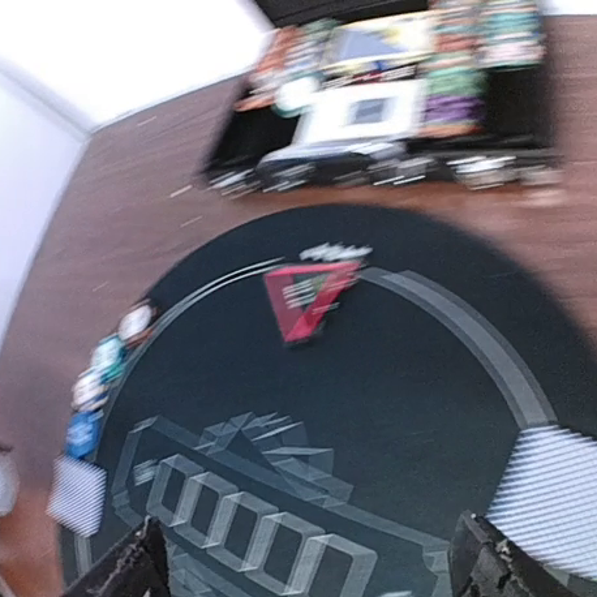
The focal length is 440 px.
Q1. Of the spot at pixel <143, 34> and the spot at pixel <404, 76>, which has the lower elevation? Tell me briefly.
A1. The spot at pixel <404, 76> is lower.

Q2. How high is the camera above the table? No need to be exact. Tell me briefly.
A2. The camera is at 0.24 m.

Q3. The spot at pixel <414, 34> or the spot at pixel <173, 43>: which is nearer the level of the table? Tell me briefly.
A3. The spot at pixel <414, 34> is lower.

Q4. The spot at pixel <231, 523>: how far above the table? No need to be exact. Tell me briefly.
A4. Its height is 0.00 m.

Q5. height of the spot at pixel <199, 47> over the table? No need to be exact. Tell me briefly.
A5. It's 0.04 m up.

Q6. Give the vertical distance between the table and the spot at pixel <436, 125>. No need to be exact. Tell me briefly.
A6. It's 0.04 m up.

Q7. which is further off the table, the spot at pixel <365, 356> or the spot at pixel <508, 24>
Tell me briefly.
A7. The spot at pixel <508, 24> is higher.

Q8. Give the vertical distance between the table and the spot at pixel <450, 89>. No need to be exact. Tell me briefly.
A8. Its height is 0.04 m.

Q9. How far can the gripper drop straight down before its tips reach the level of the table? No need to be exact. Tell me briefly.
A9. The drop is 0.15 m.

